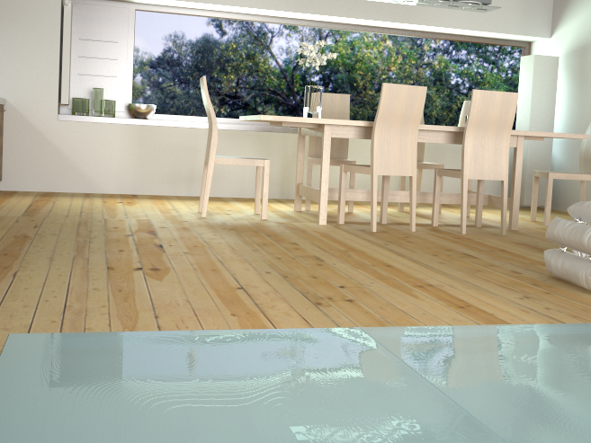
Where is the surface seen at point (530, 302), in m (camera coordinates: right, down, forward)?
(0.98, 0.34, 3.28)

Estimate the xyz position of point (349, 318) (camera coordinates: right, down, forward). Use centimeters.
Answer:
(19, 35, 285)

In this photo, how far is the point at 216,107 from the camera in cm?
789

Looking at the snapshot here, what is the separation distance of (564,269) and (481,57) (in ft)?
17.2

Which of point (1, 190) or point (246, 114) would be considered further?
point (246, 114)

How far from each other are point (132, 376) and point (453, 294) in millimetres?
1689

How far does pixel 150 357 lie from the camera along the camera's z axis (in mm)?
2274

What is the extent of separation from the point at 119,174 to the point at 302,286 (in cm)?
431

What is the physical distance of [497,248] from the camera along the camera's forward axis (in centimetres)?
490

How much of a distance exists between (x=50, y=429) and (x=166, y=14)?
6.46 m

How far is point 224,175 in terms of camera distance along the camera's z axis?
24.8 feet

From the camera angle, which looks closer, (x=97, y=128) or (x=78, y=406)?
(x=78, y=406)

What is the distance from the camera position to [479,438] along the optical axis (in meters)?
1.75

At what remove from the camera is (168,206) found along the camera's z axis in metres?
6.49

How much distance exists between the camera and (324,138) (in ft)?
18.5

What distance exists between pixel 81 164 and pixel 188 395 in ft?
18.4

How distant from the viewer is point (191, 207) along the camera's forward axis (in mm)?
6504

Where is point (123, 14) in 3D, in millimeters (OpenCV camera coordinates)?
(-1611, -1945, 7517)

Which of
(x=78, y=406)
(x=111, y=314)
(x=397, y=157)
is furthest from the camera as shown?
(x=397, y=157)

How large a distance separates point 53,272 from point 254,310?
40.7 inches

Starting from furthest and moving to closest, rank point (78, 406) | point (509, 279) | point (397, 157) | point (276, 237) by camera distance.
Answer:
1. point (397, 157)
2. point (276, 237)
3. point (509, 279)
4. point (78, 406)

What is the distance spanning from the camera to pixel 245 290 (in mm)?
3255

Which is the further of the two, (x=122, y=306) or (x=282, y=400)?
(x=122, y=306)
